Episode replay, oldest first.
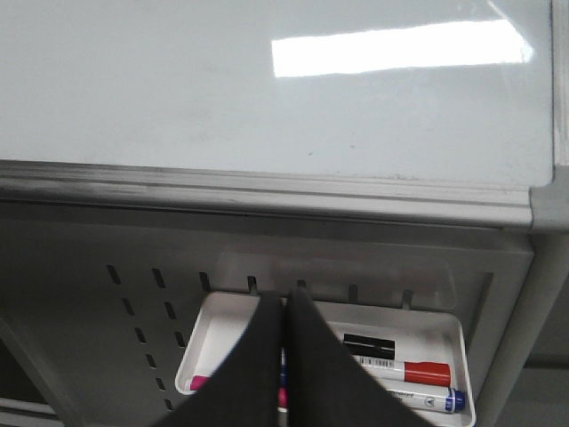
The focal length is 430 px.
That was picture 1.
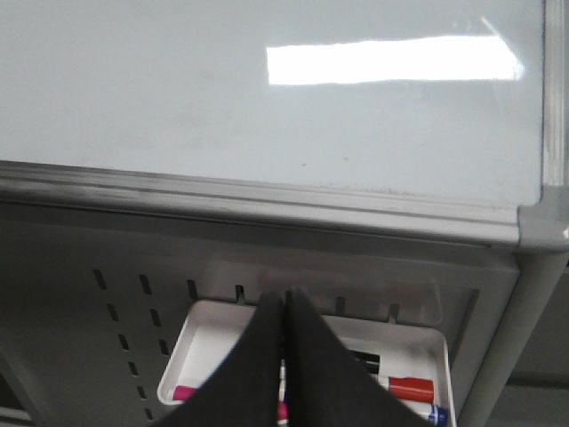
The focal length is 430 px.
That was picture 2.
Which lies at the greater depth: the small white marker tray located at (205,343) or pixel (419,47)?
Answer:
the small white marker tray located at (205,343)
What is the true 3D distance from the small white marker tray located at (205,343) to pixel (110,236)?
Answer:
about 11.2 centimeters
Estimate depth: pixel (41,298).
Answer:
about 37.9 centimeters
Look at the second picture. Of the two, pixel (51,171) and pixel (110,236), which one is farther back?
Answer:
pixel (110,236)
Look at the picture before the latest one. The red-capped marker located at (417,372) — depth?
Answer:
about 31.8 centimeters
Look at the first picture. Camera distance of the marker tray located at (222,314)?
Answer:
about 35.8 centimeters
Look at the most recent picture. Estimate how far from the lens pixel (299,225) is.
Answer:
about 23.2 centimeters
